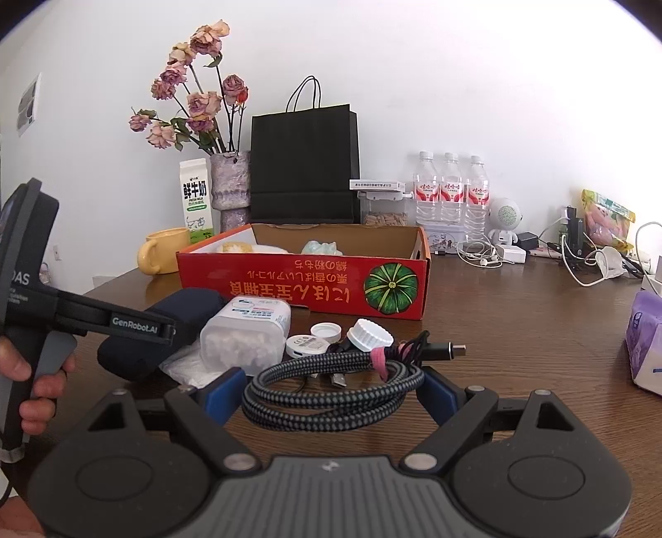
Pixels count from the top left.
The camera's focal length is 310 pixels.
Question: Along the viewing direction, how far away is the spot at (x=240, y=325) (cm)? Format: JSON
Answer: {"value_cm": 23.4}

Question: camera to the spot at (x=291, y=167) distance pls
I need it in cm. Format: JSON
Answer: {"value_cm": 66.4}

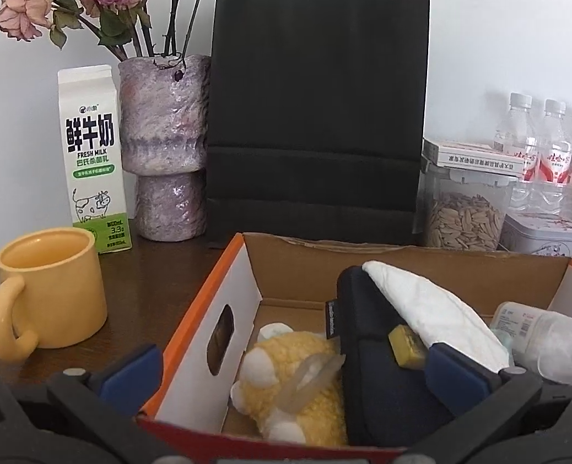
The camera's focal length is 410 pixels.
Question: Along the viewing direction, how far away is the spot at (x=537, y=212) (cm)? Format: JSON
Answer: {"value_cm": 51.1}

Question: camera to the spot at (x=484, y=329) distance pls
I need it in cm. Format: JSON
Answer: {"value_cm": 23.0}

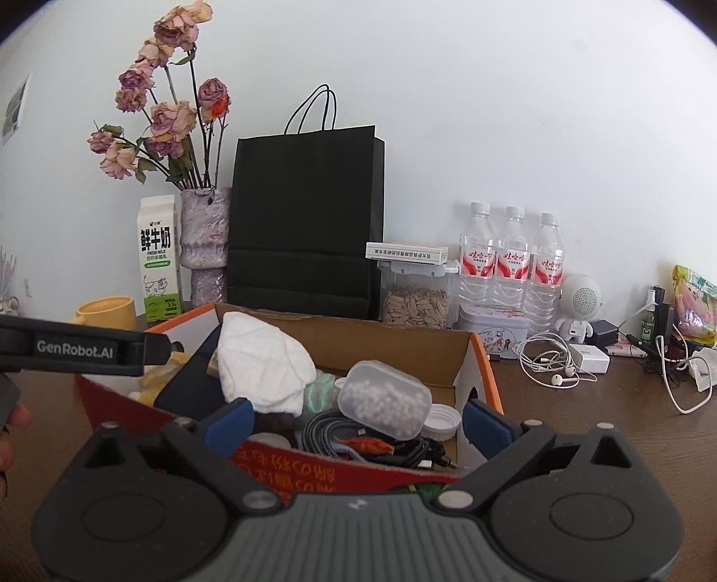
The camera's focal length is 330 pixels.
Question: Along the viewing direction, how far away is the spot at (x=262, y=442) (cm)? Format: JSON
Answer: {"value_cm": 16.0}

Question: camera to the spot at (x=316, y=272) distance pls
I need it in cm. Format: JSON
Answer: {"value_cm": 51.4}

